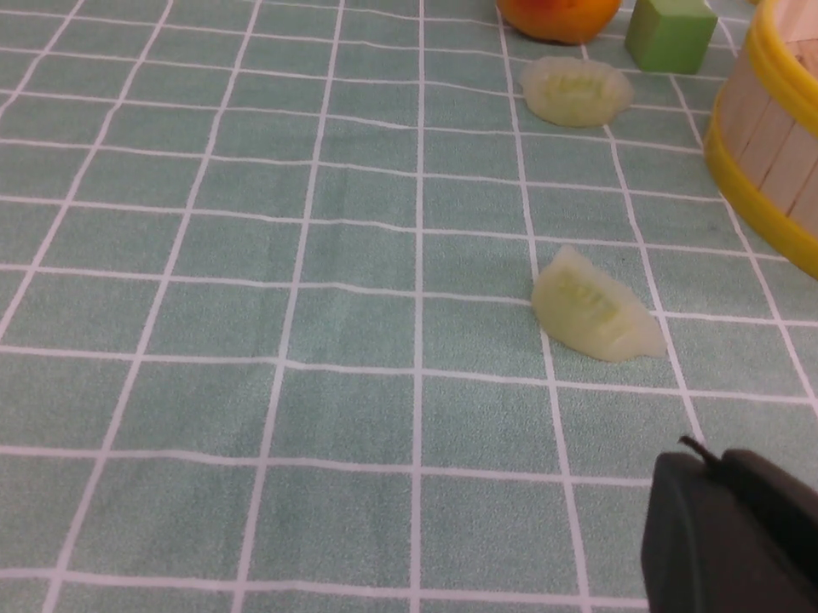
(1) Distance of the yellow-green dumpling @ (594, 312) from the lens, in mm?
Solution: 293 millimeters
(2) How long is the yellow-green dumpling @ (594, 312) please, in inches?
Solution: 2.1 inches
